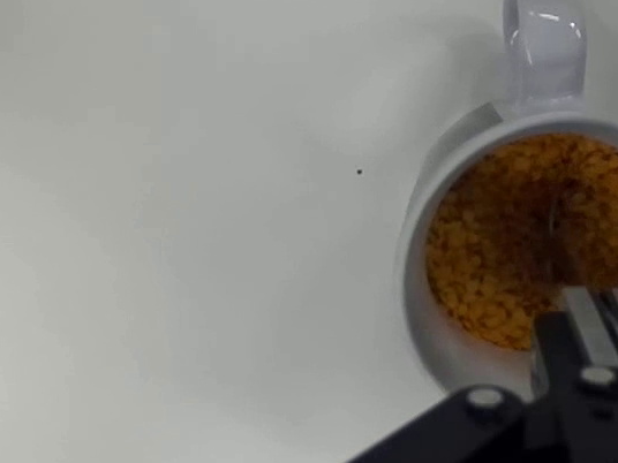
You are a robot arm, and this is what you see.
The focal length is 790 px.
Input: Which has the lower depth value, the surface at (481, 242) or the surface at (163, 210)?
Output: the surface at (481, 242)
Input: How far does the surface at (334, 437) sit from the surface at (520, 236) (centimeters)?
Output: 13.7 centimetres
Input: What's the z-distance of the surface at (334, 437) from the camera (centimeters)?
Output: 32.5 centimetres
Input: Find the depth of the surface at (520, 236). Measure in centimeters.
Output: 23.0 centimetres
